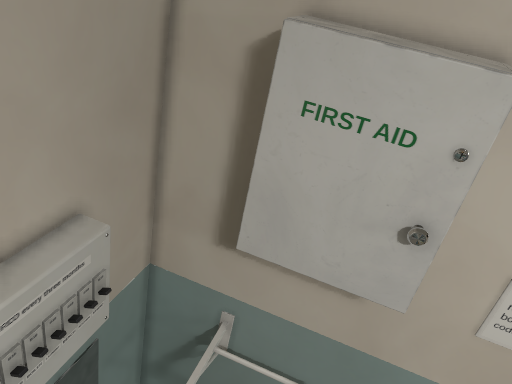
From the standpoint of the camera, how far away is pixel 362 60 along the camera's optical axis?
24.17 inches

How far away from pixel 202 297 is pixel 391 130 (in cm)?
75.1

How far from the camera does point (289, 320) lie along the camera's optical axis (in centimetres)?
108.0

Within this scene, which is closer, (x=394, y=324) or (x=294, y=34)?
(x=294, y=34)

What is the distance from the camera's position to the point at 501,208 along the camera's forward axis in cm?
77.9

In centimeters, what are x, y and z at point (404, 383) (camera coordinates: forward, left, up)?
(103.5, -38.2, -49.3)

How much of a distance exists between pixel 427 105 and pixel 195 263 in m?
0.737

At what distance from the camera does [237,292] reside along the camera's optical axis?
1.103m

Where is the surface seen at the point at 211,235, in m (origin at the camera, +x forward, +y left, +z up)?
(1.052, 0.116, -0.114)

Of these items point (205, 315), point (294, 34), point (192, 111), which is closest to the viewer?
point (294, 34)

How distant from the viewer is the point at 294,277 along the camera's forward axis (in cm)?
101.6

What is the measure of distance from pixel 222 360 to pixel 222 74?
2.821ft

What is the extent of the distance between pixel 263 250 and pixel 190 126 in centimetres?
34.1

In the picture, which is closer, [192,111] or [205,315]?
[192,111]

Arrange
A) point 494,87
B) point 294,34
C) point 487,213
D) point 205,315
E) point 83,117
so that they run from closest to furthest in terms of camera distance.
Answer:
point 494,87 < point 294,34 < point 83,117 < point 487,213 < point 205,315

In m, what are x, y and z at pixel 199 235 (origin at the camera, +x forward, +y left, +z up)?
(1.065, 0.150, -0.115)

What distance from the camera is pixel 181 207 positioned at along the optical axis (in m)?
1.047

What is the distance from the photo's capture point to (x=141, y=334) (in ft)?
4.261

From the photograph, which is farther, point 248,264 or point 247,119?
point 248,264

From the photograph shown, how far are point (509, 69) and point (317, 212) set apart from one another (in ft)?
1.234

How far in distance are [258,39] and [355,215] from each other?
1.303ft

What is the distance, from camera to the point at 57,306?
26.82 inches

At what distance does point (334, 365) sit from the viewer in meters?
1.091
